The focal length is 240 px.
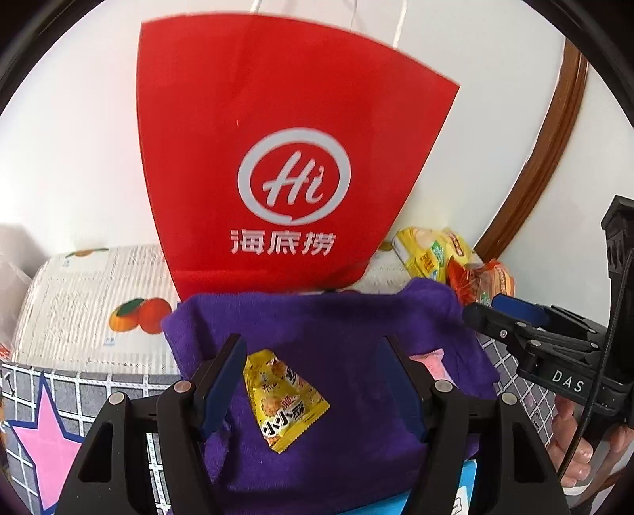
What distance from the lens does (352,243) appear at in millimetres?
239

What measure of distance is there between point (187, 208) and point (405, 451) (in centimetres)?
29.4

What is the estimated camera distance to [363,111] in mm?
132

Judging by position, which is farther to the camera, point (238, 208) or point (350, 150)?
point (238, 208)

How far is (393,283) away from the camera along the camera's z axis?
0.353m

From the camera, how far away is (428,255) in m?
0.341

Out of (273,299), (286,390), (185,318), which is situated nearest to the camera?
(286,390)

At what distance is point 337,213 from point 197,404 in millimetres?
177

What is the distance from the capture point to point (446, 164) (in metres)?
0.335

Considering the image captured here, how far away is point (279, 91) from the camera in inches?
4.39

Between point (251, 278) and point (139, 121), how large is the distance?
182 millimetres

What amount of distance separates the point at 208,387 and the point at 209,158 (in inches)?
5.38

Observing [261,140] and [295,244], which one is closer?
[261,140]

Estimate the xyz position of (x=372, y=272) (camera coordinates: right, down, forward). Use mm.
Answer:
(89, -4, 358)

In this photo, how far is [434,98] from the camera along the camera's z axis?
0.423 feet

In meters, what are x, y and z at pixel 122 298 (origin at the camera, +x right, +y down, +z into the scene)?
(-0.231, 0.029, 0.227)

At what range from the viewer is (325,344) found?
24.8 cm

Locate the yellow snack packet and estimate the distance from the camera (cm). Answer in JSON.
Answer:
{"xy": [283, 400], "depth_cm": 16.6}

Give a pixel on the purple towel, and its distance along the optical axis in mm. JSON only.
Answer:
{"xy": [337, 329], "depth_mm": 259}
